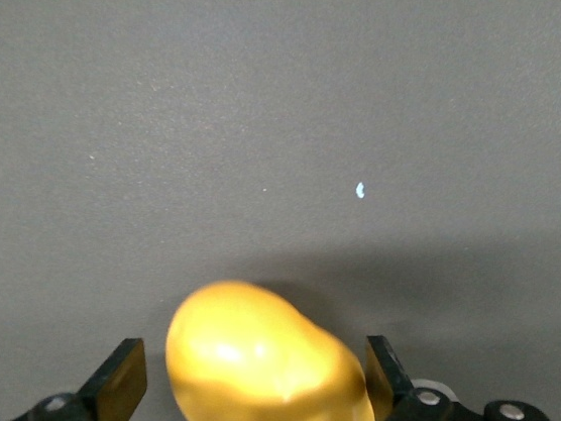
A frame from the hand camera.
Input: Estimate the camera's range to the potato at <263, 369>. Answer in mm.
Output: 133 millimeters
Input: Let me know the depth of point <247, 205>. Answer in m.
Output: 0.181 meters
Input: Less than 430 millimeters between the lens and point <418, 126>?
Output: Yes
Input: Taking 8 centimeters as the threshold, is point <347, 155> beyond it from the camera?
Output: Yes
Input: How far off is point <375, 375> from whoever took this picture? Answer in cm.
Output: 13.3 centimeters
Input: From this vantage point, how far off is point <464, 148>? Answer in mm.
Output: 178 millimeters
